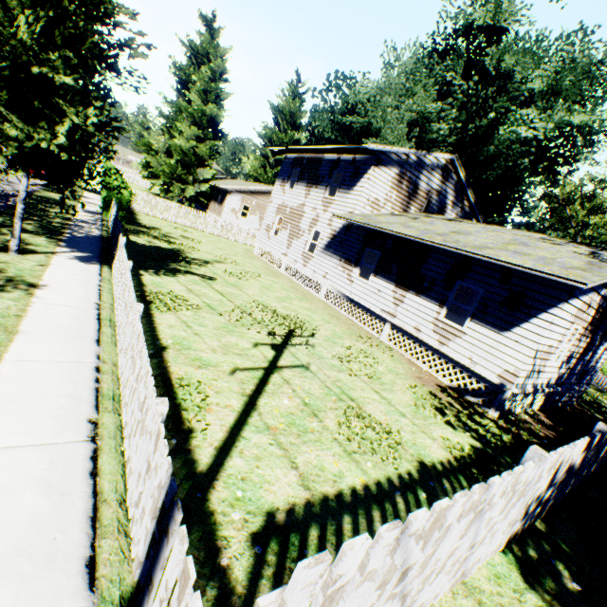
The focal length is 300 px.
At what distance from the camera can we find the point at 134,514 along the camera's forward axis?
9.68 feet

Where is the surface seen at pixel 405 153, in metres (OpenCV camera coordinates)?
(5.29, -7.81, 15.76)

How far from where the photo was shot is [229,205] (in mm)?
35469

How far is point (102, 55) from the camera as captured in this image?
6.82m

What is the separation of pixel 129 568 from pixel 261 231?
23318 millimetres

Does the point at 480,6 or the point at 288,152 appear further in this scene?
the point at 480,6

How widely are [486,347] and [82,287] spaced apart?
1195cm

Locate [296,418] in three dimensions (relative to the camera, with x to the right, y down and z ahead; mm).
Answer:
(-136, 2204, 5805)

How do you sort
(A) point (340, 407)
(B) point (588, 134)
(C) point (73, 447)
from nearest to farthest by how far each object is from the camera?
(C) point (73, 447)
(A) point (340, 407)
(B) point (588, 134)

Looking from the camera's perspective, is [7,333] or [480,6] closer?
[7,333]

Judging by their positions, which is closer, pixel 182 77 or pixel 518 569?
pixel 518 569

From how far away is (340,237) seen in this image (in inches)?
659

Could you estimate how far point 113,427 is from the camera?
3.99 metres

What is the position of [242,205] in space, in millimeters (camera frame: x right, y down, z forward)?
(-7307, -11725, 36250)

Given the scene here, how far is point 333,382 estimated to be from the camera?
25.7ft

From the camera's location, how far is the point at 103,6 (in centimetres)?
652

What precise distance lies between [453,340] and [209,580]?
10.3 meters

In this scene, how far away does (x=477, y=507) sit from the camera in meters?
2.64

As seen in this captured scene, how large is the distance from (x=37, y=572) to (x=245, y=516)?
6.22 feet

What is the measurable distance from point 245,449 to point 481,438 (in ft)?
21.3

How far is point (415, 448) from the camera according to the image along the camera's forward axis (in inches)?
250

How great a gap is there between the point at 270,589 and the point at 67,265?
366 inches

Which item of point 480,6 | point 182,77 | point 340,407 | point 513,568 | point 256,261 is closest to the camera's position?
point 513,568
